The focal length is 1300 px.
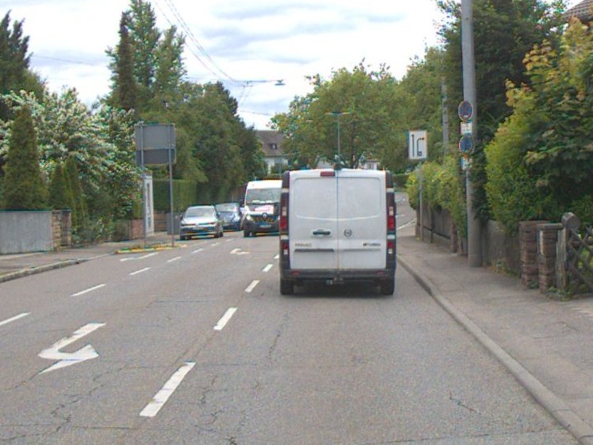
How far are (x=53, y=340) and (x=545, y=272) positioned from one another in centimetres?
761

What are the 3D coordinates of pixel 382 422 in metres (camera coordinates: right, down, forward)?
(0.60, 1.31, 8.97)

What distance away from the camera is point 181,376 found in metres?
11.4

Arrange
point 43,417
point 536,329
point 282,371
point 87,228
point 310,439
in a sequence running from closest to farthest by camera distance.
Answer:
1. point 310,439
2. point 43,417
3. point 282,371
4. point 536,329
5. point 87,228

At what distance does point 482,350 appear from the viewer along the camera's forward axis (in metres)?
13.1

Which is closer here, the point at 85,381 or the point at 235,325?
the point at 85,381

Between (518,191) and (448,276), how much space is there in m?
2.72

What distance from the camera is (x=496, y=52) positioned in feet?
87.2

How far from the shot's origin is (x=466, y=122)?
26.0m

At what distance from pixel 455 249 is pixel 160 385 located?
73.7 feet

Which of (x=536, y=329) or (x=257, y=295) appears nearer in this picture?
(x=536, y=329)

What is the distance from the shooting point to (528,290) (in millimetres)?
20066

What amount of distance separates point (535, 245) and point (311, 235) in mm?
3583

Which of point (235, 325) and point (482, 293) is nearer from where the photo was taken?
point (235, 325)

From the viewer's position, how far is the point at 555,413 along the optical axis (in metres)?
9.34

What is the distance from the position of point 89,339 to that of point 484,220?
43.2 feet

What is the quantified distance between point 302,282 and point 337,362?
25.8ft

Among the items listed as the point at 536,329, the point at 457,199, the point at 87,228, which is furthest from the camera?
the point at 87,228

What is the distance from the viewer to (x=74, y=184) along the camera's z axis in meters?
46.5

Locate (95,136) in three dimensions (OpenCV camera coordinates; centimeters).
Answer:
(-745, -304, 4867)

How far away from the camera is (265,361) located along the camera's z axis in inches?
490

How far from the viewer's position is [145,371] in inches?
464

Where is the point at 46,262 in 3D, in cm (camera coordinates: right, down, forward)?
(-642, 99, 3388)
